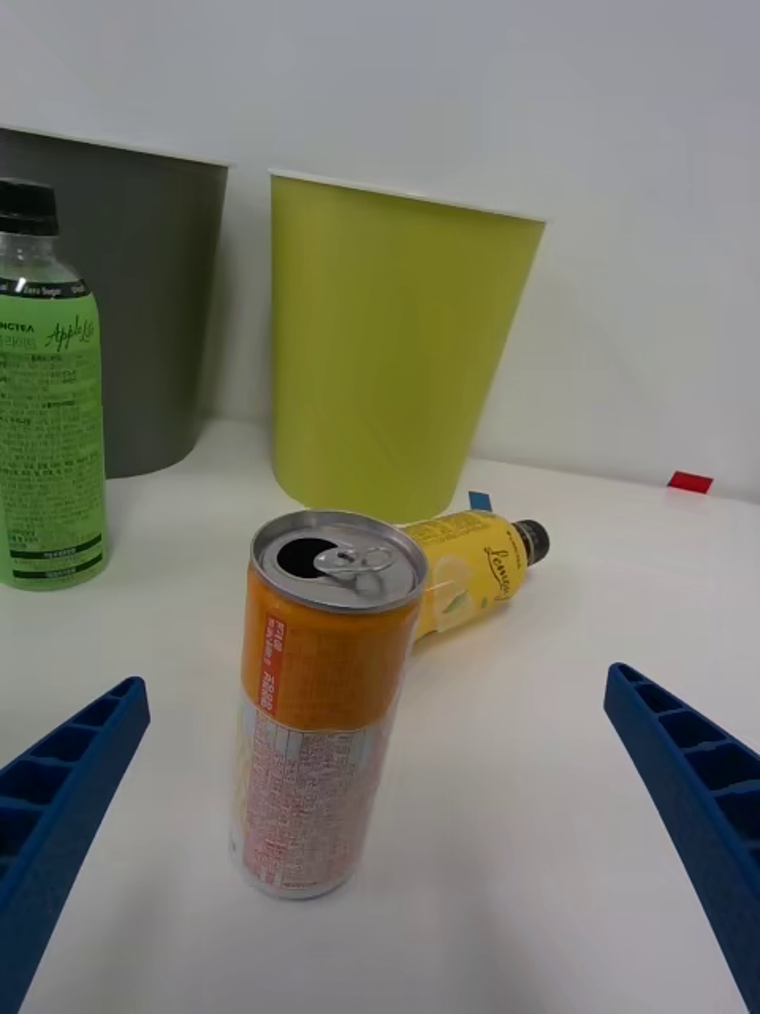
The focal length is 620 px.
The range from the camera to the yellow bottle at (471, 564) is 34 cm.
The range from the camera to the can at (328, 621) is 16 cm.
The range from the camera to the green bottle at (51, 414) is 30 cm.
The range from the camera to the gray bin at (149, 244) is 40 cm.
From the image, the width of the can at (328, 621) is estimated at 5 cm.
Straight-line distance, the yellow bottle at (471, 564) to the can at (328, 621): 19 cm.
